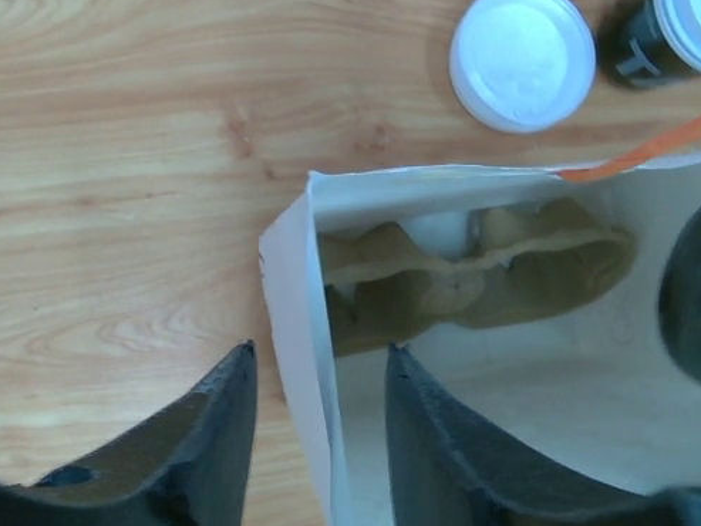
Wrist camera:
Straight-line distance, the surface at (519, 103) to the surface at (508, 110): 1 centimetre.
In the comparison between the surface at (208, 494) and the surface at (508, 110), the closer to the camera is the surface at (208, 494).
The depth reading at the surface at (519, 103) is 40 centimetres.
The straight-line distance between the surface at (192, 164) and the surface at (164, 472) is 34 centimetres.
